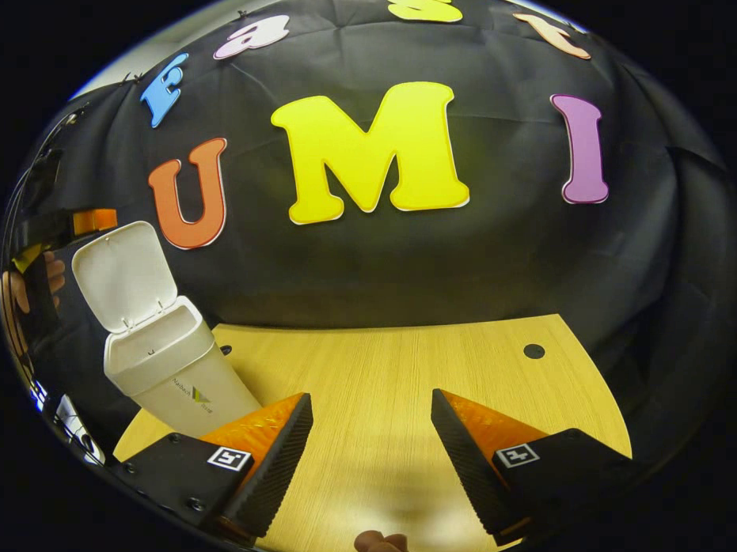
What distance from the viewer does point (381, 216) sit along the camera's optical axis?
48.5 cm

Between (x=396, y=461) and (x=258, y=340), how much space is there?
550mm

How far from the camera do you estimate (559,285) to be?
0.510 m

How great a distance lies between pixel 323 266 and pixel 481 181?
0.391 meters

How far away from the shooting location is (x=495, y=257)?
1.624ft

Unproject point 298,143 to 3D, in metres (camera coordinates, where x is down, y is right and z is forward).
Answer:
(-0.309, -0.143, 0.439)

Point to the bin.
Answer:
[169,368]

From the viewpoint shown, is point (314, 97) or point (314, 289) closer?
point (314, 97)

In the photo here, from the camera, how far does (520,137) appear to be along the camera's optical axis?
1.158ft

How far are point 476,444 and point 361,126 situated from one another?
0.525m

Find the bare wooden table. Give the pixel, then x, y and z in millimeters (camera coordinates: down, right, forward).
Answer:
[403,372], at (239, 76, 515)

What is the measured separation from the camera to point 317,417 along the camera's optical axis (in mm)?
421

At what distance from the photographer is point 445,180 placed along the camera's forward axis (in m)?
0.428

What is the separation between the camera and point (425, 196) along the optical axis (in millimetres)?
450

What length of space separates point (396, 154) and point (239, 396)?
56.4 cm

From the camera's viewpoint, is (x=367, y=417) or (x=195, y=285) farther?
(x=195, y=285)

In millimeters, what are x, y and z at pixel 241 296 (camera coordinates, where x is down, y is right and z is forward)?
(64, -358, 646)

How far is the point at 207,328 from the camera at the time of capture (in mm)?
311

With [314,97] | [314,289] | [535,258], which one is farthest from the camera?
[314,289]
